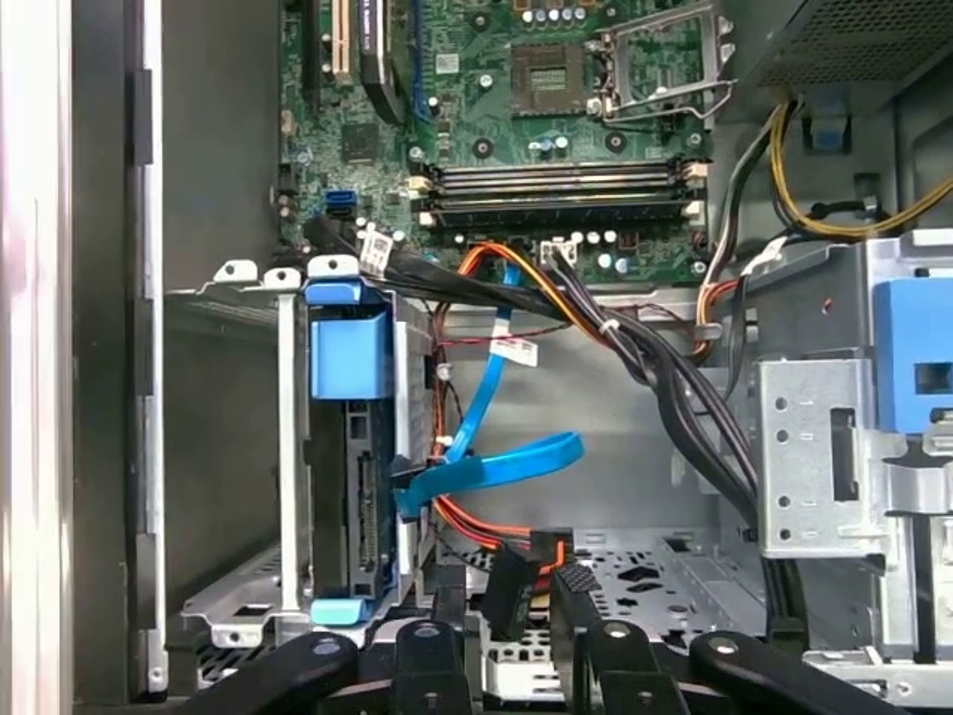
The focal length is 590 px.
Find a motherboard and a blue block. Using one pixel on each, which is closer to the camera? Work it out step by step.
Motherboard: pixel (454, 125), depth: about 33.9 cm
Blue block: pixel (912, 306), depth: about 17.0 cm
Depths: 17.0 < 33.9
Closer to the camera: blue block
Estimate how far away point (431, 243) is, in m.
0.338
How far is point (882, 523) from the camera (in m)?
0.178
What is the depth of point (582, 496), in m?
0.344
